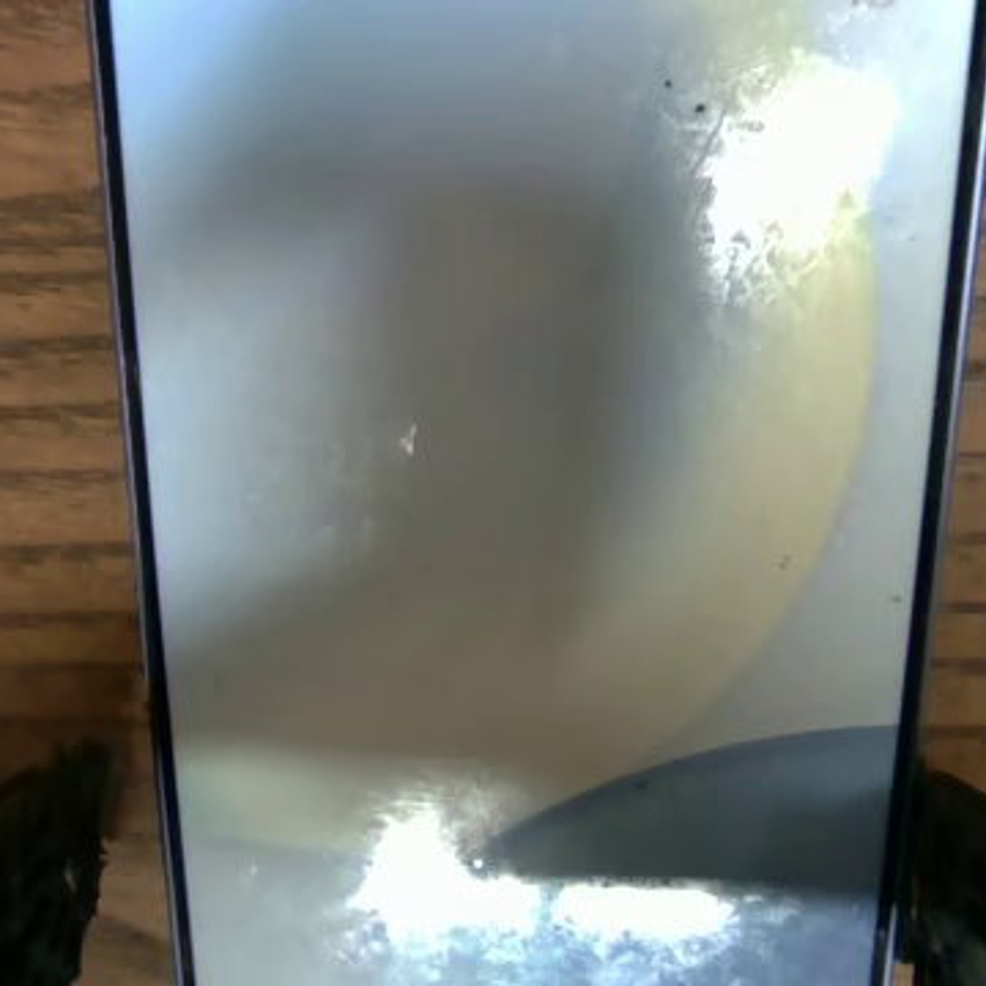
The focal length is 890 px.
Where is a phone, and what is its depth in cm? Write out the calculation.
Pixel: (543, 242)
Opposite edges: (132, 493), (943, 493)
Size in pixels = 943 − 132 = 811 px
True size ≈ 8.2 cm
Distance from the camera = focal length × true size ÷ size in pixels = 890 × 8.2 ÷ 811 = 9.0 cm
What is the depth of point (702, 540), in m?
0.088
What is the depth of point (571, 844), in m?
0.096
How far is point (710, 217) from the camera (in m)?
0.082
